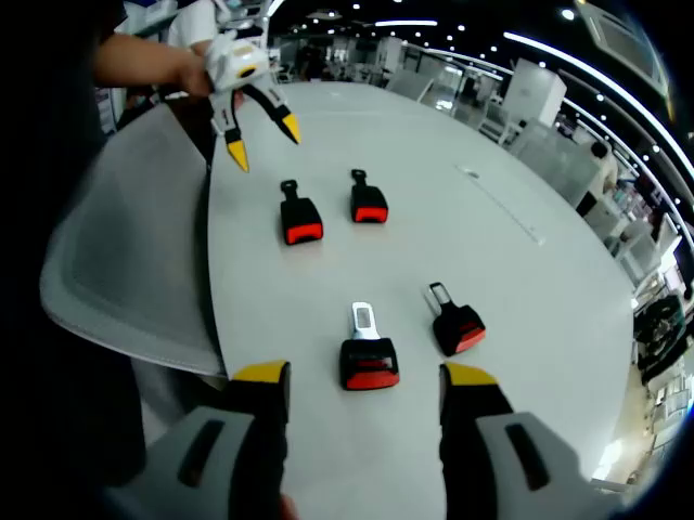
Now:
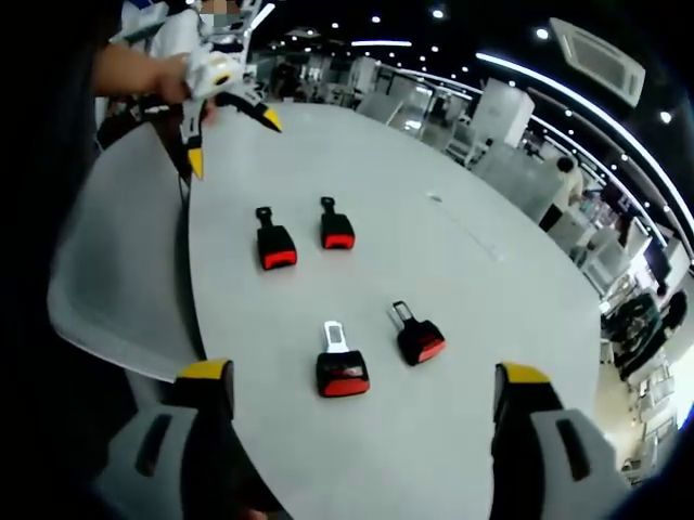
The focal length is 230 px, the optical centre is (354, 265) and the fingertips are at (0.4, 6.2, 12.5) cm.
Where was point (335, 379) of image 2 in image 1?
[361, 370]
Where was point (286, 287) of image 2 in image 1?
[311, 264]
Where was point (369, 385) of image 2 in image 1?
[398, 377]
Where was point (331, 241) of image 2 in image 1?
[362, 214]
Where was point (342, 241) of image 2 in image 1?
[374, 214]
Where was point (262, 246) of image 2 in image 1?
[286, 220]
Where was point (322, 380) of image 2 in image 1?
[346, 371]
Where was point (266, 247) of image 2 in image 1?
[290, 221]
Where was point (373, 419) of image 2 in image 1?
[402, 414]
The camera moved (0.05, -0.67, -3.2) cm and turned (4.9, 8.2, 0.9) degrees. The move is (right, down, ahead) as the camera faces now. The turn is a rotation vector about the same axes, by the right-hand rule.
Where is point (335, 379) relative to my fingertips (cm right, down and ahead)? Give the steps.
Same point in image 1: (361, 370)
Lens distortion: too large to triangulate
Depth ≈ 20.5 cm
Right of the camera ≈ -1.8 cm
Down from the camera ≈ 11.2 cm
Offset = (right, down, depth) - fingertips = (-1.8, 11.2, 20.5) - (0.4, 6.2, 12.5) = (-2.2, 5.0, 8.0) cm
Between the fingers? no
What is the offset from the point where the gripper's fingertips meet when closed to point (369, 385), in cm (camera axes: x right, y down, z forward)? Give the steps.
Same point in image 1: (398, 377)
Lens distortion: too large to triangulate
Depth ≈ 21.6 cm
Right of the camera ≈ 1.6 cm
Down from the camera ≈ 12.5 cm
Offset = (right, down, depth) - fingertips = (1.6, 12.5, 21.6) - (0.4, 6.2, 12.5) = (1.2, 6.3, 9.1) cm
Between the fingers? no
